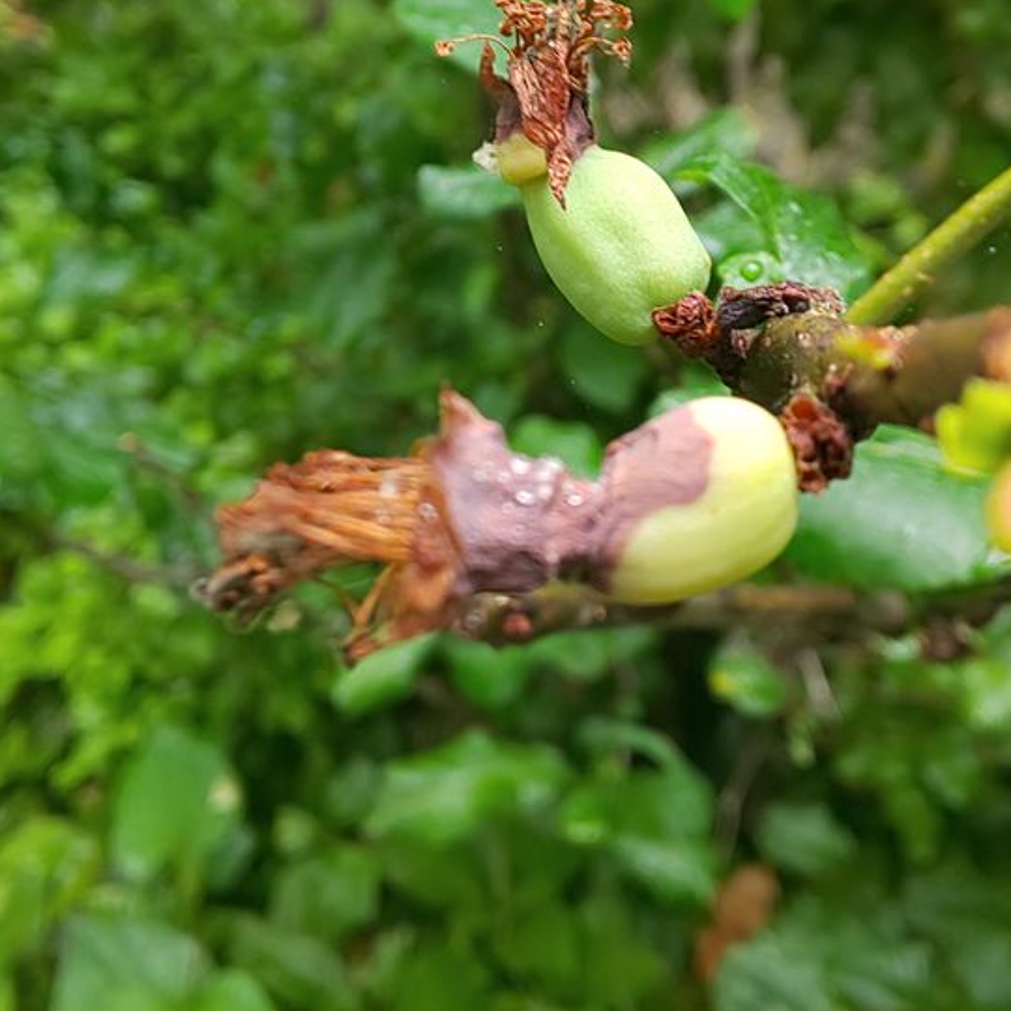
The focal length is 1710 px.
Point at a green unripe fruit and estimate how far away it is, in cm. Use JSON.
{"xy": [708, 504], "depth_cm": 9.4}
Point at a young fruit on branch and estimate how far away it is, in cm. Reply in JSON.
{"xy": [515, 521], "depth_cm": 9.4}
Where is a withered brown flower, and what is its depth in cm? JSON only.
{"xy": [549, 70], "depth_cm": 11.7}
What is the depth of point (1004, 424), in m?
0.08
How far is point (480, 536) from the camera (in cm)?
9.3
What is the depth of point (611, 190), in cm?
10.9
